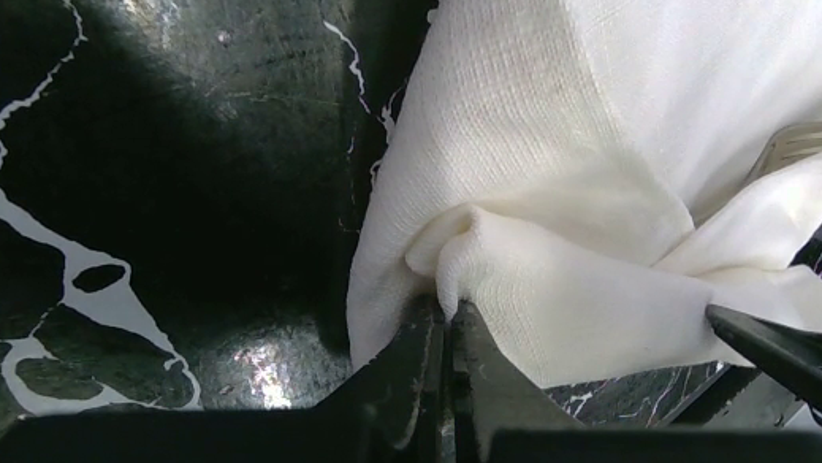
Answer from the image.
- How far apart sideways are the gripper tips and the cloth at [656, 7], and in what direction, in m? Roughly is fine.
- Right by 0.05 metres.
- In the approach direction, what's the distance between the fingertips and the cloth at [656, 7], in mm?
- 62 millimetres.
